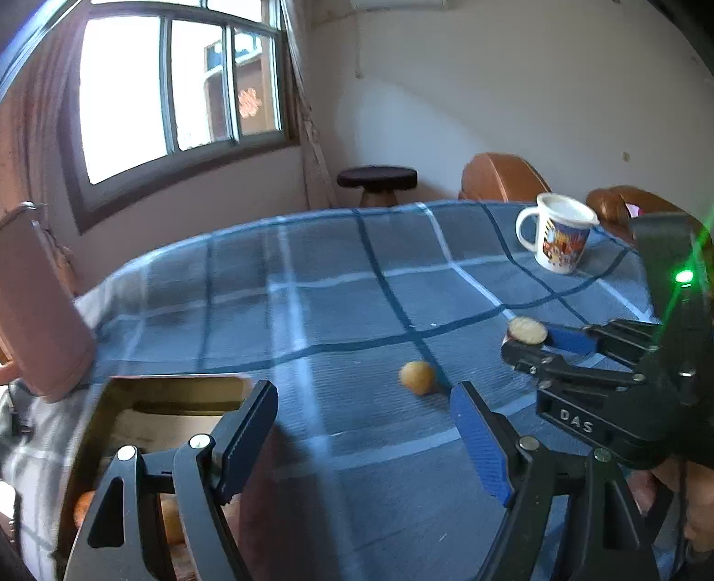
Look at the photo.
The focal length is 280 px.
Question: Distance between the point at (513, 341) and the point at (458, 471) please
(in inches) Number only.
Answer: 3.9

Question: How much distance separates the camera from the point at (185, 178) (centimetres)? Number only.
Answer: 112.3

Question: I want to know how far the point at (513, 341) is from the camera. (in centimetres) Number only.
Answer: 17.8

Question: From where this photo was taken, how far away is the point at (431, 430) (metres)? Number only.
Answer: 0.171

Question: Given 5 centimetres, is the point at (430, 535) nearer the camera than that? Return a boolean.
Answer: False

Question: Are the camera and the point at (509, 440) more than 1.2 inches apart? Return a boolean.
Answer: True

